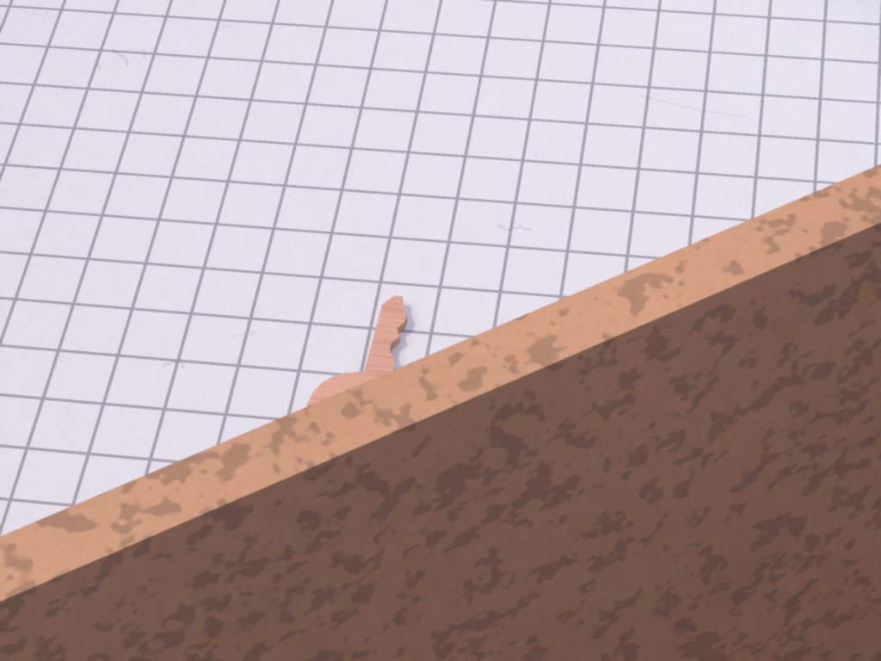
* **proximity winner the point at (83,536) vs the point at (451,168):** The point at (83,536).
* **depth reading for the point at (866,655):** 12.2 inches.
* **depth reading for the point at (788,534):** 10.8 inches.
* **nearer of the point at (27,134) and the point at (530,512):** The point at (530,512).
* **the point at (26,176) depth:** 21.9 inches.
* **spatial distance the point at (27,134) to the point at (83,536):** 14.1 inches.
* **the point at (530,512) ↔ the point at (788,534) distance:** 1.7 inches.
